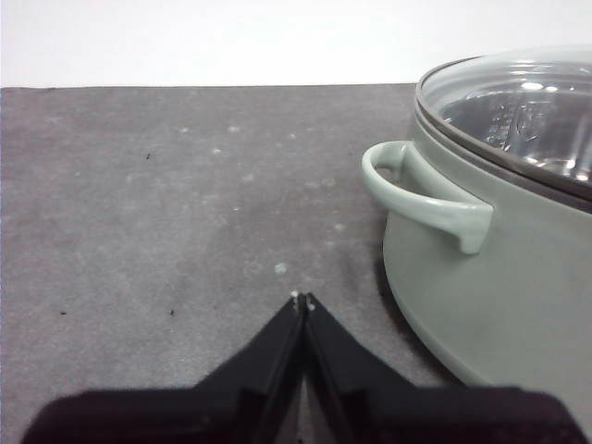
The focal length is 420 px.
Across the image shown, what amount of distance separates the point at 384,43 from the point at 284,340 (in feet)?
2.350

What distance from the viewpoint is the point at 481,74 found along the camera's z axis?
0.960 ft

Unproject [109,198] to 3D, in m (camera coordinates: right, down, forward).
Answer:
(-0.189, -0.024, 0.412)

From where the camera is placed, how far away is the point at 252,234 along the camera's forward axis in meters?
0.363

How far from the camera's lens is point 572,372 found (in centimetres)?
16.8

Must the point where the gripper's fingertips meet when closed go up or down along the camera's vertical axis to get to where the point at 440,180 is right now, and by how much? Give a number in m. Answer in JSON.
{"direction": "up", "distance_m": 0.046}

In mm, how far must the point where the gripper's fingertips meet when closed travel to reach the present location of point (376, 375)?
52

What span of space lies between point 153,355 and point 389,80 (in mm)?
645

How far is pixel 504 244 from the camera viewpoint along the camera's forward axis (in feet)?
0.571

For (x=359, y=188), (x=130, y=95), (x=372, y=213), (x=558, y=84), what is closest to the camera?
(x=558, y=84)

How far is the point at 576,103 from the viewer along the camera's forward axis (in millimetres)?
312

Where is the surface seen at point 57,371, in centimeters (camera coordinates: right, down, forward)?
(-14.4, 8.8, 24.9)

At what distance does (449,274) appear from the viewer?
20.3 centimetres

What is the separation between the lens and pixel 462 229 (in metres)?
0.178

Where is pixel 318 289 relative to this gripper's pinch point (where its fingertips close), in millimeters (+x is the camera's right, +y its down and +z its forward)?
(12, 22, 176)

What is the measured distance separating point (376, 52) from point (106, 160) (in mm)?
479

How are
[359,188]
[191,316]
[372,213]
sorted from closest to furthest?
1. [191,316]
2. [372,213]
3. [359,188]

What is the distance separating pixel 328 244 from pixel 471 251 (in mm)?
177

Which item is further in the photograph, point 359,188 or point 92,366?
point 359,188

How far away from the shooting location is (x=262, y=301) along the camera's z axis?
0.297 m

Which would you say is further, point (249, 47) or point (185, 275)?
point (249, 47)

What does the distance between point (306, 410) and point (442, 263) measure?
10.7 cm

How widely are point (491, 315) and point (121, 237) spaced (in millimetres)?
294

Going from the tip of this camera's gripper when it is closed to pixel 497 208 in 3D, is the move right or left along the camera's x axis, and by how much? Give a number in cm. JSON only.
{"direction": "right", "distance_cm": 7.9}

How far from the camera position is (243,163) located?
0.480m

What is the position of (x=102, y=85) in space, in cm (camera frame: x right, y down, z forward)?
(-33.9, -23.2, 71.3)

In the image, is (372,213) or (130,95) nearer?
(372,213)
